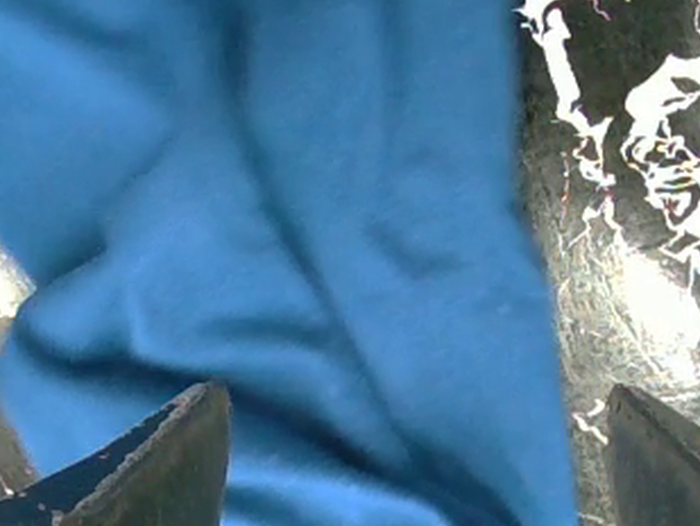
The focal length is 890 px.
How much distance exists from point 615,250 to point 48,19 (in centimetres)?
17.1

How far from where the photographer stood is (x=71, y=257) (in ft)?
0.906

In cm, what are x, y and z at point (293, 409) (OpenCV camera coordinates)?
(-1.7, 4.6, 27.7)

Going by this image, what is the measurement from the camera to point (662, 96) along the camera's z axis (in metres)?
0.232

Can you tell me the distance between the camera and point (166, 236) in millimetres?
260

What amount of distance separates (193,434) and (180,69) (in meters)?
0.143

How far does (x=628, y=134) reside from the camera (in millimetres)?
238

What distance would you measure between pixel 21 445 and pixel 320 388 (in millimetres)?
119

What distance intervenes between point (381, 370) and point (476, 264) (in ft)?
0.146

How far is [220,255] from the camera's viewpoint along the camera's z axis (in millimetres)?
260

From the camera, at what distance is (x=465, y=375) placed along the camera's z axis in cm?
26.7

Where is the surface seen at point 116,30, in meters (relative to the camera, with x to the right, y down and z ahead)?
(-0.063, -0.063, 0.249)

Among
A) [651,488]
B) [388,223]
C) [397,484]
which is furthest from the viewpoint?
[397,484]

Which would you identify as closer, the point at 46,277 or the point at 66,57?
the point at 66,57

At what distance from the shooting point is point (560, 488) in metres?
0.275

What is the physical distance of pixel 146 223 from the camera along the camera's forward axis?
0.853 feet

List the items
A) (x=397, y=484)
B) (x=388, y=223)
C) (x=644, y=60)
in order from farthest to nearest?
(x=397, y=484) → (x=388, y=223) → (x=644, y=60)

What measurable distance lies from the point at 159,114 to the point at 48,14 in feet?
0.133

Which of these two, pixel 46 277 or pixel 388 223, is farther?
pixel 46 277

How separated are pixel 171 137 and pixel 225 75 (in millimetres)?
23

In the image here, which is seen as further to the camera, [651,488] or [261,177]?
[261,177]

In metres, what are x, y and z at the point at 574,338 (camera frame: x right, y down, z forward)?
(0.068, 0.023, 0.263)

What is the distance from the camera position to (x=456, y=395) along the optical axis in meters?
0.270
